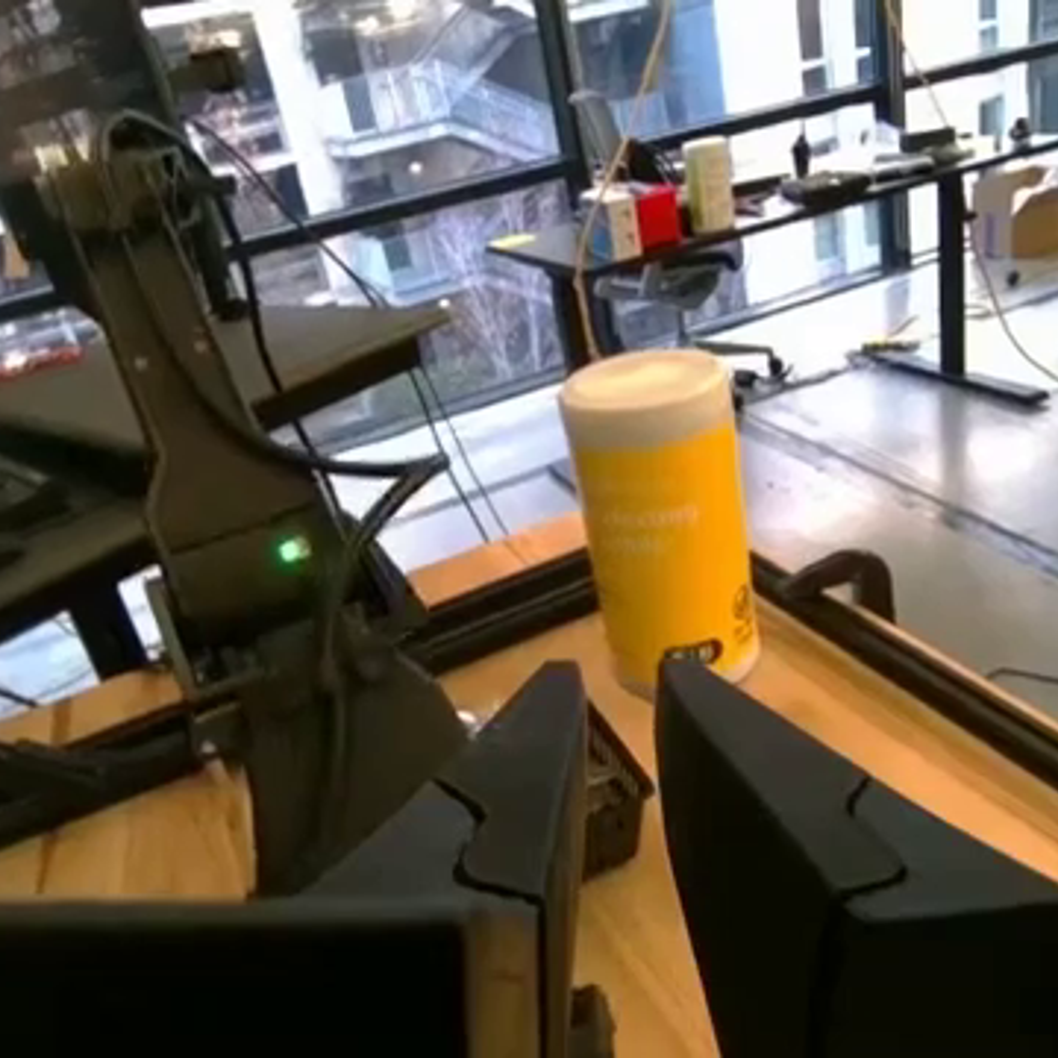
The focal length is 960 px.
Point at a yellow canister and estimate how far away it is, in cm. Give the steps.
Location: (650, 398)
Opposite edges: (589, 529), (740, 509)
Apparent size = √((740 − 589)² + (529 − 509)²) = 152 px
Actual size ≈ 9.5 cm
Distance from the camera = focal length × actual size / apparent size = 960 × 9.5 / 152 = 60.0 cm
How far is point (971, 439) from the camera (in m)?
2.87
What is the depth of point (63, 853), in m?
0.62
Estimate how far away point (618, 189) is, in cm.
238.9
